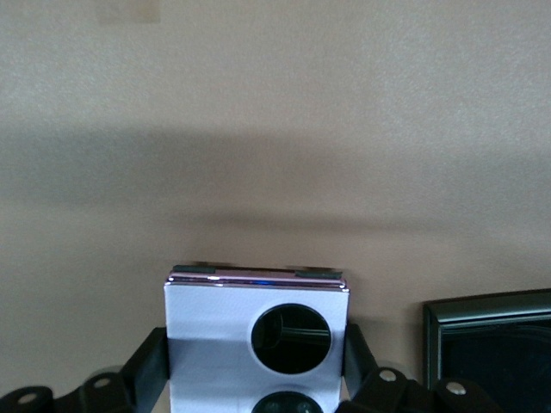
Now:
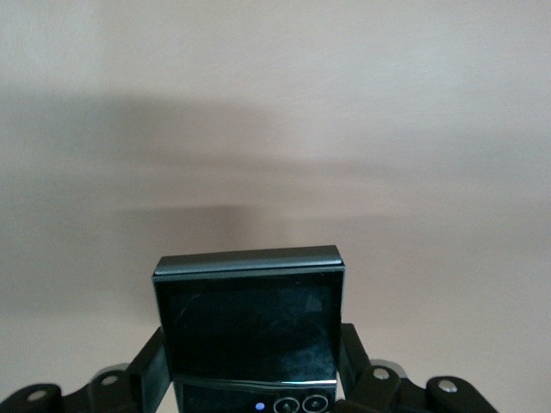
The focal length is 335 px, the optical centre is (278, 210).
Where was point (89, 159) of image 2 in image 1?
[328, 178]
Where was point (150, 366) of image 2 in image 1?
on the gripper
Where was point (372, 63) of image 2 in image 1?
out of view
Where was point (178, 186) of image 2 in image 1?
[450, 216]
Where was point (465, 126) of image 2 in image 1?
out of view
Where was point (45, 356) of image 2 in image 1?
out of view
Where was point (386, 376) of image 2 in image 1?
on the gripper
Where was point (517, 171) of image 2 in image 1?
out of view
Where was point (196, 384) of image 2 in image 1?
moved
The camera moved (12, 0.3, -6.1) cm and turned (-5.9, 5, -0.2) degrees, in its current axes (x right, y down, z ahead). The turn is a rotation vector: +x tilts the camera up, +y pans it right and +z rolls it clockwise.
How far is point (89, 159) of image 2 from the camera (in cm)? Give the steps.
Same point in image 1: (328, 178)
Lens distortion: small
Corrected for the turn = (328, 178) rotated by (5.9, -5, 0.2) degrees = (299, 143)
Parallax in x = 299 - 89 = 210 px
Pixels from centre = 299 - 278 = 21 px
Depth = (focal length × move right - pixels from centre × move ahead) / parallax = (335 × 12 - 21 × (-6.1)) / 210 = (4020 - (-128.1)) / 210 = 4148.1 / 210 = 19.8 cm
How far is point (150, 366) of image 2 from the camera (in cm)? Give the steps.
Same point in image 1: it moves with the camera, so can't triangulate
Depth ≈ 12.5 cm
